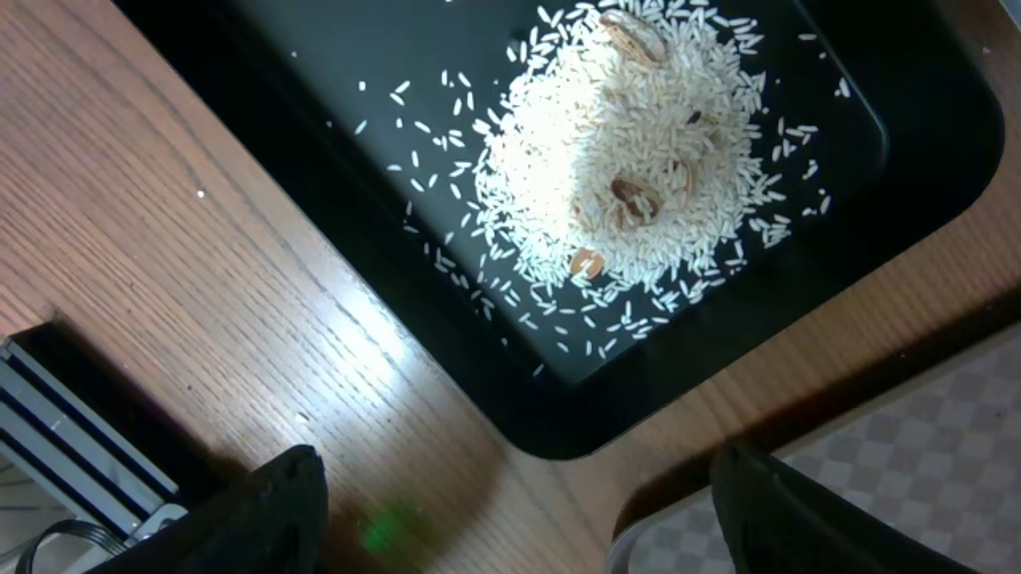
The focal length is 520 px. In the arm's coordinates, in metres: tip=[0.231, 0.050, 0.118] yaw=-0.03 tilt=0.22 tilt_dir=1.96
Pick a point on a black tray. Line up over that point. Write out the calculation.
Black tray: at (894, 128)
Where the gripper would land: (540, 292)
Offset right in the picture ~ 0.125 m
Offset up in the picture ~ 0.067 m
Picture right, in the arm's axes = (cos(yaw), sin(yaw)) = (cos(-0.03), sin(-0.03)) = (1.000, -0.030)
Picture up, in the arm's axes = (-sin(yaw), cos(yaw)) = (0.030, 1.000)
Move = offset right * picture right + offset up * picture up = 0.125 * (1.000, -0.030) + 0.067 * (0.030, 1.000) = (0.127, 0.063) m
New position = tip + move = (0.231, 0.050) + (0.127, 0.063) = (0.358, 0.113) m
Length of the move = sqrt(0.127**2 + 0.063**2) = 0.142 m
Already lined up (within 0.02 m)? 0.142 >= 0.02, so no
